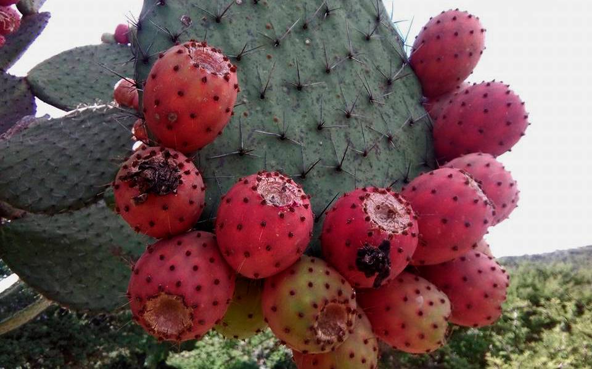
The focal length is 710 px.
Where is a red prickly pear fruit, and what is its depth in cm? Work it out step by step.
Position in the image: (189, 96)
Opposite edges: (173, 148), (205, 43)
Size in pixels = sqrt((205 - 173)^2 + (148 - 43)^2) = 110 px
True size ≈ 6.5 cm
Distance from the camera = focal length * true size / size in pixels = 710 * 6.5 / 110 = 42.0 cm
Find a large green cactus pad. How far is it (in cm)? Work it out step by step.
Position in the image: (81, 76)
Opposite edges: (32, 89), (131, 60)
Size in pixels = sqrt((131 - 32)^2 + (89 - 60)^2) = 103 px
True size ≈ 15.1 cm
Distance from the camera = focal length * true size / size in pixels = 710 * 15.1 / 103 = 104.1 cm
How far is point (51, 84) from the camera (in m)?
1.040
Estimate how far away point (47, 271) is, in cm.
80.2
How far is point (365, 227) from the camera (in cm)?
41.6
